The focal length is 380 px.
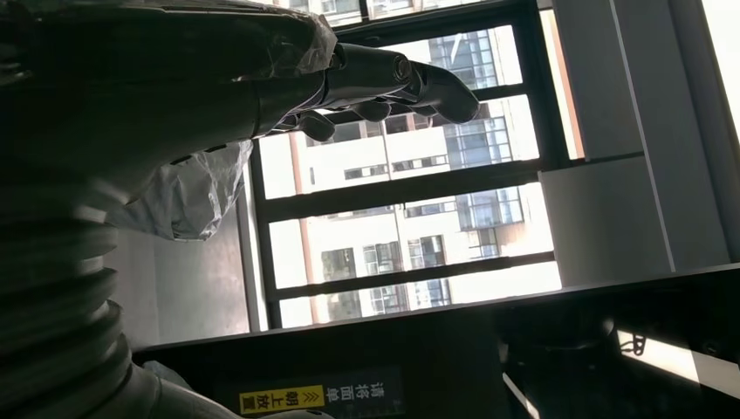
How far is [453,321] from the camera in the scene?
0.372m

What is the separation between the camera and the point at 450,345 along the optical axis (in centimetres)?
36.9

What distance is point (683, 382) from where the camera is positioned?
1.110 ft

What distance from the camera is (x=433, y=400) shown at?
14.33 inches
